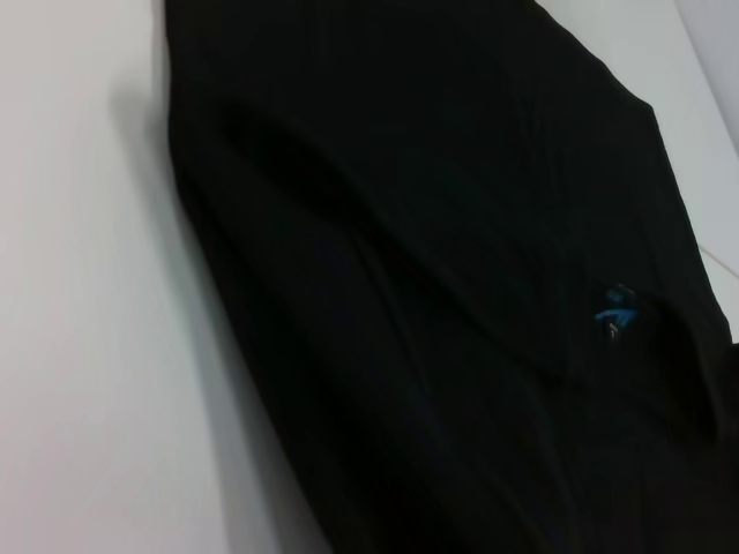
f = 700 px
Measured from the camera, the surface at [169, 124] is 21.7 cm away.
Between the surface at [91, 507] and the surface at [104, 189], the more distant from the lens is the surface at [104, 189].
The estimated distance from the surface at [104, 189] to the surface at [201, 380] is 5.7 cm.
